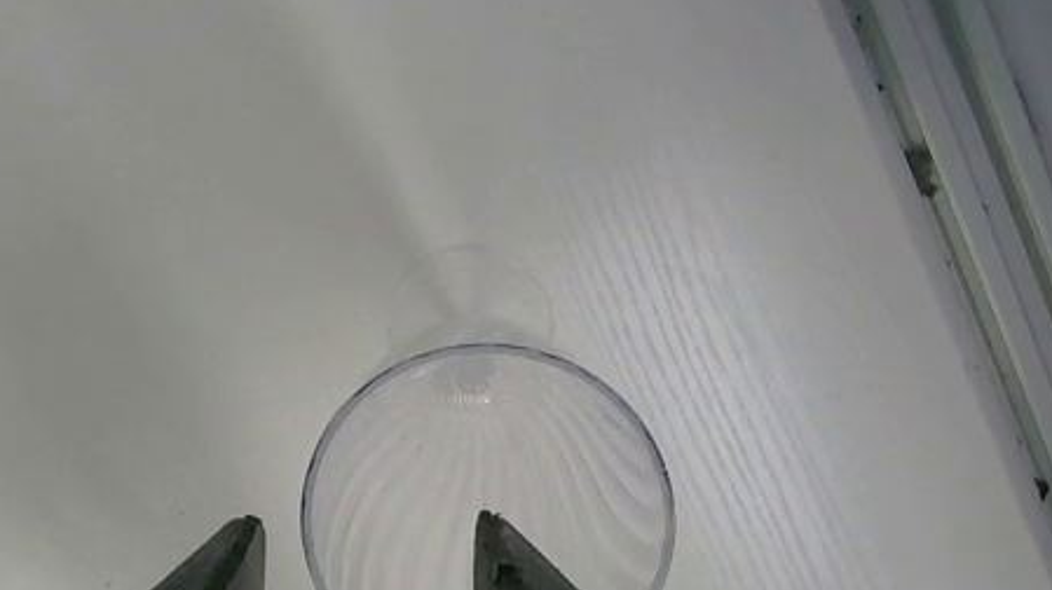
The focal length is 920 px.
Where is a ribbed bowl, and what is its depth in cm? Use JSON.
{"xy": [462, 431], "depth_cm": 34.1}
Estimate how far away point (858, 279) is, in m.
0.32
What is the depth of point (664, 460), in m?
0.34
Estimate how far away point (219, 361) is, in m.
0.34
